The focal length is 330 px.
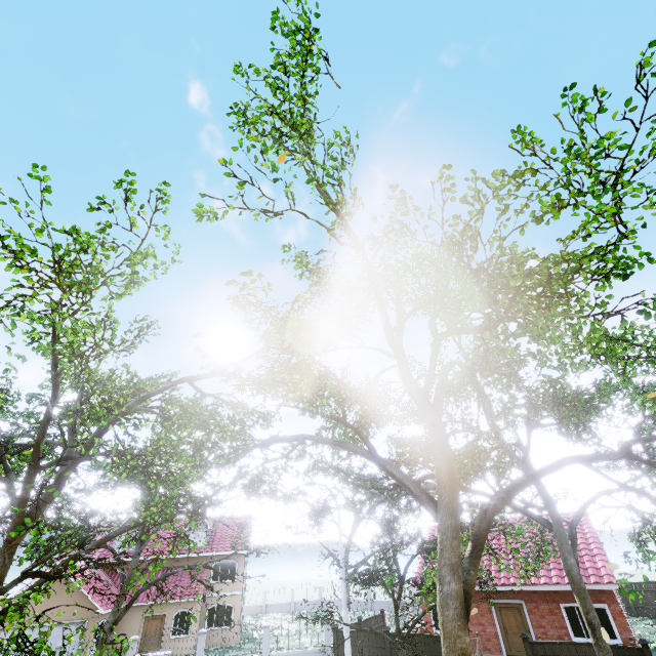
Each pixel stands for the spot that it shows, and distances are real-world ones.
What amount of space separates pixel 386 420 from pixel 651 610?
95.1ft

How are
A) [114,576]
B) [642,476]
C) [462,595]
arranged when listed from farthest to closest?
[114,576], [642,476], [462,595]

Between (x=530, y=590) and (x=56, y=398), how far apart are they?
77.0 feet

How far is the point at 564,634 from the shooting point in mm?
16156

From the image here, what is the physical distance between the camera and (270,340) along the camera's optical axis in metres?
4.88

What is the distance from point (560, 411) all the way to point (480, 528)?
368 inches

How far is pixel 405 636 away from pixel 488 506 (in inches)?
432

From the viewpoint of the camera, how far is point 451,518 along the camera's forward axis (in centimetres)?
593

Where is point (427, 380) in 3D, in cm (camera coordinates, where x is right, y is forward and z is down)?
(232, 762, 123)

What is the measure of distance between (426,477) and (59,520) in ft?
45.8

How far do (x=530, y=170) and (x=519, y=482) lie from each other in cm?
615

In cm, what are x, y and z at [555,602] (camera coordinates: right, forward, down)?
(1165, 1683, 1407)

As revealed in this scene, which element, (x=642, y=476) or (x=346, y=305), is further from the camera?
(x=642, y=476)

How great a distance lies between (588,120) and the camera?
5.39 metres

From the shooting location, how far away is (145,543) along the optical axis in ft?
63.0

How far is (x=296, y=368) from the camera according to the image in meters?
4.55

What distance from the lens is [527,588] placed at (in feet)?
56.4

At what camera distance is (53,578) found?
873 centimetres

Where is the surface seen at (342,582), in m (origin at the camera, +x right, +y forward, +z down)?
(0.66, 14.65, 11.38)

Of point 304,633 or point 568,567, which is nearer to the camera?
point 568,567

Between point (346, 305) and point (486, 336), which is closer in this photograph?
point (486, 336)

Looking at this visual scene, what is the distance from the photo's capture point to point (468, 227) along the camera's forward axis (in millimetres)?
6422

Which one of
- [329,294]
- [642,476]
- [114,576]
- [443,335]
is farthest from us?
[114,576]
